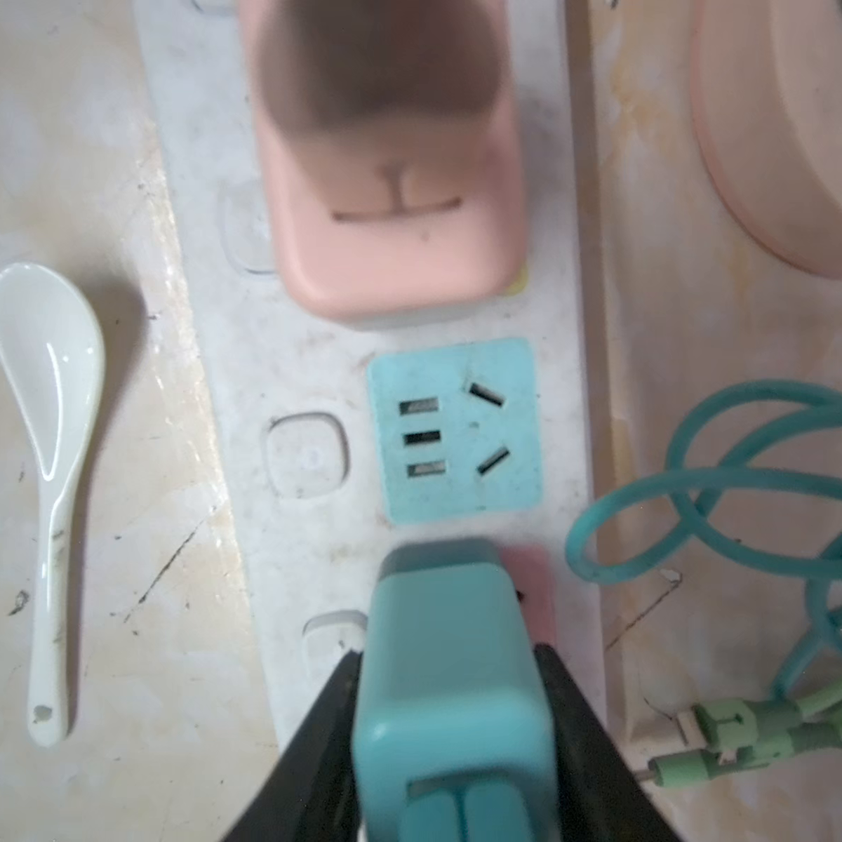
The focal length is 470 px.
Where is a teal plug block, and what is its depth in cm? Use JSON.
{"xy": [452, 729], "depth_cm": 6.3}
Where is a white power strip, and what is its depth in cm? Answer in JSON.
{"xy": [283, 363], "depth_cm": 9.4}
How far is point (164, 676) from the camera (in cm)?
13.7
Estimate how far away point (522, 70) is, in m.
0.087
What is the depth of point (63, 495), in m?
0.121
